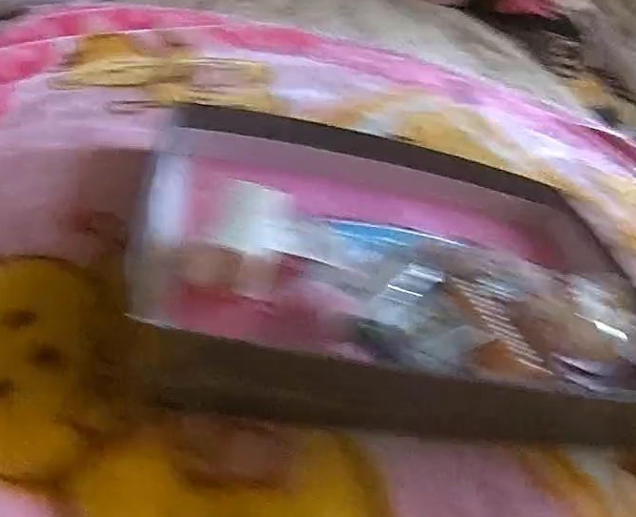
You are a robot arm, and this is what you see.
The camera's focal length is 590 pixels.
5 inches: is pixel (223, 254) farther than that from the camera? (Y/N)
Y
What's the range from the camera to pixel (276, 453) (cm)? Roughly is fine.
Somewhere near 21 centimetres.
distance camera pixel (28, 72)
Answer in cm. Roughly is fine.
That's 47 centimetres.
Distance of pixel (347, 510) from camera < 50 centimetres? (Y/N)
Y
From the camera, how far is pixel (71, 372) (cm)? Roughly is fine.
The depth is 21 centimetres.
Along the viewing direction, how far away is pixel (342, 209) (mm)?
The depth is 379 millimetres.
